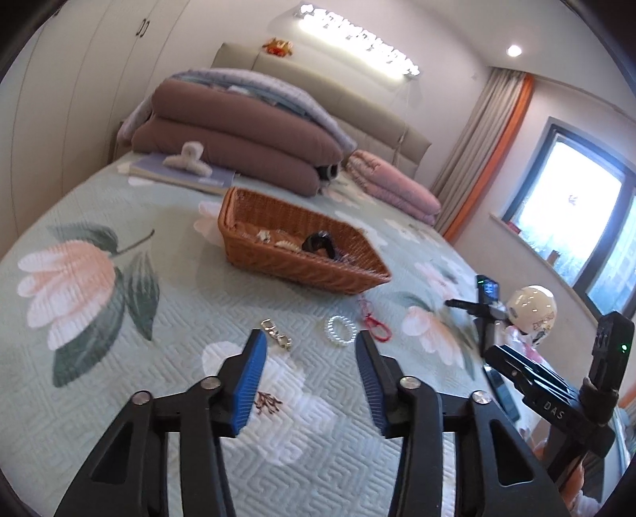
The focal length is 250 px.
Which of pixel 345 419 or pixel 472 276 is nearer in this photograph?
pixel 345 419

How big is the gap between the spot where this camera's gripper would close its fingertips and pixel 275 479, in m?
0.144

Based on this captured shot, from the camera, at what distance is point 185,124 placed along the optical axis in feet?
1.756

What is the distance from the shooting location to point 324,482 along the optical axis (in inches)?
6.31

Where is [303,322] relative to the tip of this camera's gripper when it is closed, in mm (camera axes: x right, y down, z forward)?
(-12, 32, 188)

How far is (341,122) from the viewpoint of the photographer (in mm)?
1586

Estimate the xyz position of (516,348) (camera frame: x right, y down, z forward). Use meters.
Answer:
(0.586, 0.221, 0.502)

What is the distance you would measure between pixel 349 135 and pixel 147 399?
6.433 ft

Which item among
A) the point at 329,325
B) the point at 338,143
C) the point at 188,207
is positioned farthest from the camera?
the point at 338,143

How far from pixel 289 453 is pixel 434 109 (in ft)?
8.535

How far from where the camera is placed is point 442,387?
33.1 cm

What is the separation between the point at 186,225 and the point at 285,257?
0.193 m

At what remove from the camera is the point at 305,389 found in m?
0.243

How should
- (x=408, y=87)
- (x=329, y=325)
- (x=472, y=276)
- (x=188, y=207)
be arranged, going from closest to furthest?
(x=329, y=325) < (x=188, y=207) < (x=472, y=276) < (x=408, y=87)

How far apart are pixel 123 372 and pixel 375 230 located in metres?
0.802

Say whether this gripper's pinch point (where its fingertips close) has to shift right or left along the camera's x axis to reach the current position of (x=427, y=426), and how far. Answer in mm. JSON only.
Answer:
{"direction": "right", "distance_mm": 33}

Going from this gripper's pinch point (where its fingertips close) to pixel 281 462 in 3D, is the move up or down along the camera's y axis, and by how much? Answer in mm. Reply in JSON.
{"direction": "down", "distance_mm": 131}

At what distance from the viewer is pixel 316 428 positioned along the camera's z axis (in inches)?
8.16

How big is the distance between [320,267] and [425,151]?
2141 mm

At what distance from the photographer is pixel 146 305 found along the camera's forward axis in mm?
224

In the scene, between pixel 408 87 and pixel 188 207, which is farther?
pixel 408 87

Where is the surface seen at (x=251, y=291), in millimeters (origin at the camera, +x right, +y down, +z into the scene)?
(-82, 26, 322)

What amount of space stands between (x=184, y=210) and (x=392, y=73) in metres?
2.132

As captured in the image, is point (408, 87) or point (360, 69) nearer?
point (360, 69)

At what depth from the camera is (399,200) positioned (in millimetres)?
1434

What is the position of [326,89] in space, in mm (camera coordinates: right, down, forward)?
(98, -1312, 1407)

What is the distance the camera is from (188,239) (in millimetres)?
342
